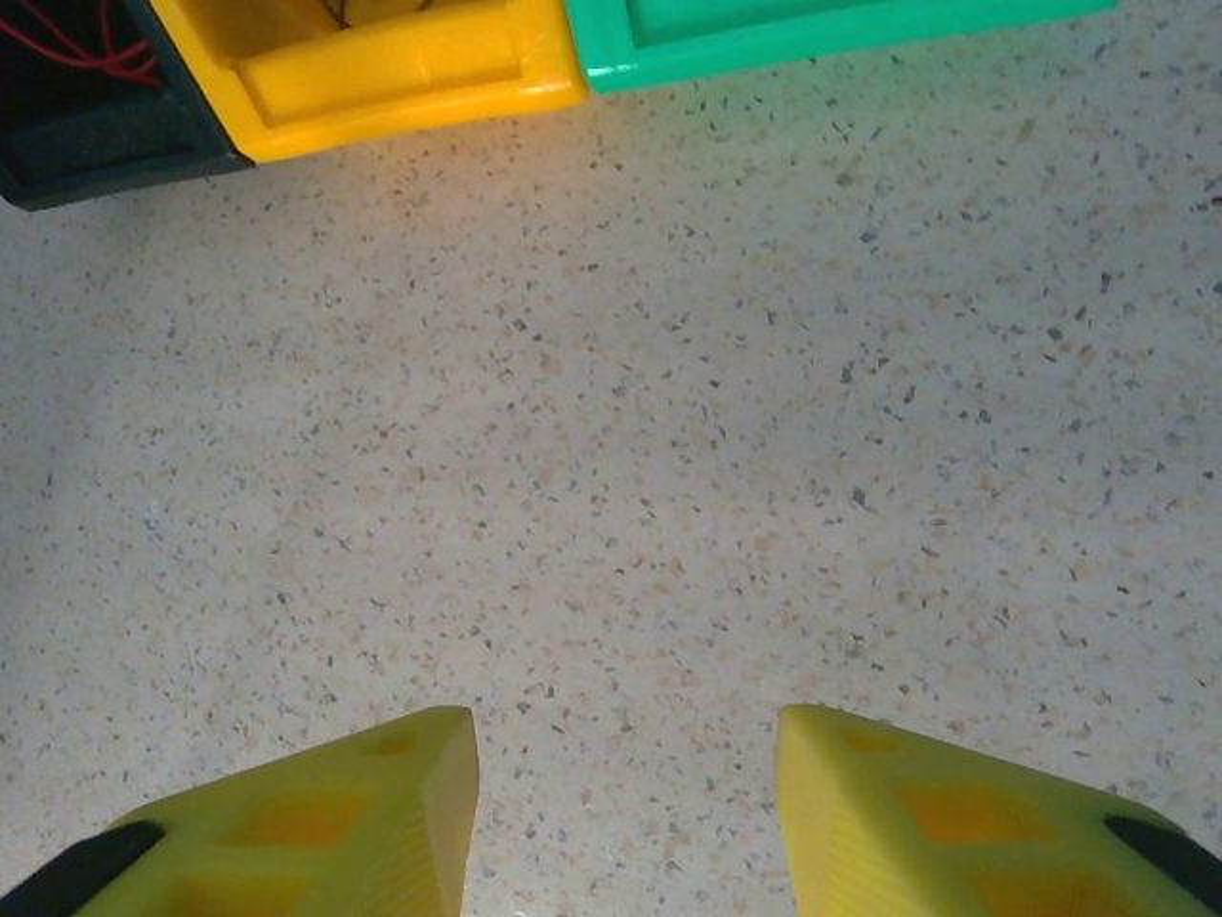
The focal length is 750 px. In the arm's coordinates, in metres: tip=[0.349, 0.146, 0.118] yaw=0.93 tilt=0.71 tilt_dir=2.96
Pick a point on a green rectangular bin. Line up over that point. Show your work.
Green rectangular bin: pixel (634, 42)
Where the gripper would land: (774, 663)
Gap right in the image ≈ -0.019 m
Gap up in the image ≈ 0.151 m
Image right, in the arm's axes = (cos(yaw), sin(yaw)) = (cos(0.93), sin(0.93)) = (0.598, 0.802)
Image up, in the arm's axes = (-sin(yaw), cos(yaw)) = (-0.802, 0.598)
Move = gap right × image right + gap up × image up = -0.019 × (0.598, 0.802) + 0.151 × (-0.802, 0.598) = (-0.132, 0.075) m
New position = tip + move = (0.349, 0.146) + (-0.132, 0.075) = (0.217, 0.221) m
Length of the move = √((-0.132)² + 0.075²) = 0.152 m
Lined up to begin with (within 0.02 m)? 0.152 ≥ 0.02, so no
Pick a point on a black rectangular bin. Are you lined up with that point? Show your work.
Black rectangular bin: pixel (83, 132)
Where the gripper would land: (774, 663)
Gap right in the image ≈ -0.218 m
Gap up in the image ≈ 0.175 m
Image right, in the arm's axes = (cos(yaw), sin(yaw)) = (cos(0.93), sin(0.93)) = (0.598, 0.802)
Image up, in the arm's axes = (-sin(yaw), cos(yaw)) = (-0.802, 0.598)
Move = gap right × image right + gap up × image up = -0.218 × (0.598, 0.802) + 0.175 × (-0.802, 0.598) = (-0.271, -0.070) m
New position = tip + move = (0.349, 0.146) + (-0.271, -0.070) = (0.078, 0.076) m
Length of the move = √((-0.271)² + (-0.070)²) = 0.280 m
Lined up (within 0.02 m)? 0.280 ≥ 0.02, so no
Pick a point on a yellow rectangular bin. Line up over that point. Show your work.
Yellow rectangular bin: pixel (302, 77)
Where the gripper would land: (774, 663)
Gap right in the image ≈ -0.119 m
Gap up in the image ≈ 0.167 m
Image right, in the arm's axes = (cos(yaw), sin(yaw)) = (cos(0.93), sin(0.93)) = (0.598, 0.802)
Image up, in the arm's axes = (-sin(yaw), cos(yaw)) = (-0.802, 0.598)
Move = gap right × image right + gap up × image up = -0.119 × (0.598, 0.802) + 0.167 × (-0.802, 0.598) = (-0.205, 0.004) m
New position = tip + move = (0.349, 0.146) + (-0.205, 0.004) = (0.144, 0.150) m
Length of the move = √((-0.205)² + 0.004²) = 0.205 m
Lined up to begin with (within 0.02 m)? 0.205 ≥ 0.02, so no
